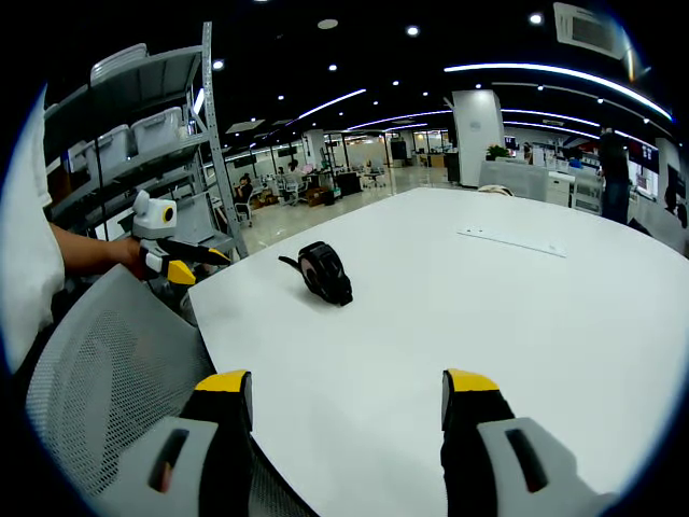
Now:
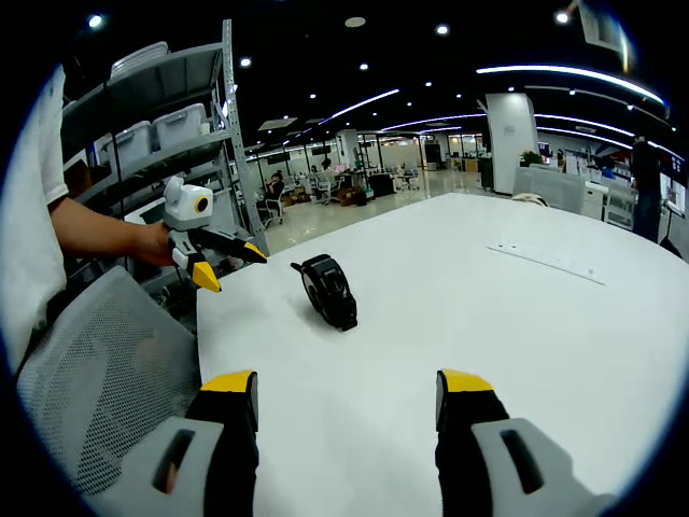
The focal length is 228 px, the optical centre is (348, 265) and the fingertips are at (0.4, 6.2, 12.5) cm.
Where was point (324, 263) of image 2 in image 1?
[321, 248]
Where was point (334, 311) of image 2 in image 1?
[332, 289]
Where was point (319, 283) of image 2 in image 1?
[318, 265]
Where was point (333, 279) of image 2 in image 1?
[330, 260]
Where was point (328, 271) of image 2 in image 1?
[326, 254]
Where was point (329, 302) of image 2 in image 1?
[328, 281]
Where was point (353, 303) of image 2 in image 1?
[348, 281]
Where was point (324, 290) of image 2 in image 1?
[323, 270]
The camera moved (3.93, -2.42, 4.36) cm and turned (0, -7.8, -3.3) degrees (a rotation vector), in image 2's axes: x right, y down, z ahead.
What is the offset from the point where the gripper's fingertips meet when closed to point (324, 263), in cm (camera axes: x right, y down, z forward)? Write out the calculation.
In image 1: (321, 248)
Lens distortion: small
Without the rotation = (321, 248) rotated by (0, 7.8, 3.3) degrees = (353, 247)
Shift in x = 353 - 324 = 29 px
Pixels from centre = 353 - 348 = 5 px
Depth = (focal length × move right - pixels from centre × move ahead) / shift = (228 × 3.93 - 5 × 4.36) / 29 = (896.04 - 21.8) / 29 = 874.24 / 29 = 30.1 cm
Right of the camera = (x - centre x) × depth / focal length = (324 - 348) × 30.1 / 228 = -3.2 cm
Down from the camera = (y - centre y) × depth / focal length = (263 - 265) × 30.1 / 228 = -0.3 cm
From the fingertips = (right, down, depth) - fingertips = (-3.2, -0.3, 30.1) - (0.4, 6.2, 12.5) = (-3.6, -6.5, 17.6) cm
If I closed now, would that point be between the fingertips? no
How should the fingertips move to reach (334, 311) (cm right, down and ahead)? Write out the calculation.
In image 1: (332, 289)
Lens distortion: small
Without the rotation = (332, 289) rotated by (0, 7.8, 3.3) degrees = (362, 289)
Shift in x = 362 - 334 = 28 px
Pixels from centre = 362 - 348 = 14 px
Depth = (focal length × move right - pixels from centre × move ahead) / shift = (228 × 3.93 - 14 × 4.36) / 28 = (896.04 - 61.04) / 28 = 835 / 28 = 29.8 cm
Right of the camera = (x - centre x) × depth / focal length = (334 - 348) × 29.8 / 228 = -1.8 cm
Down from the camera = (y - centre y) × depth / focal length = (311 - 265) × 29.8 / 228 = 6.0 cm
From the fingertips = (right, down, depth) - fingertips = (-1.8, 6.0, 29.8) - (0.4, 6.2, 12.5) = (-2.2, -0.2, 17.3) cm
If I closed now, would that point be between the fingertips? no
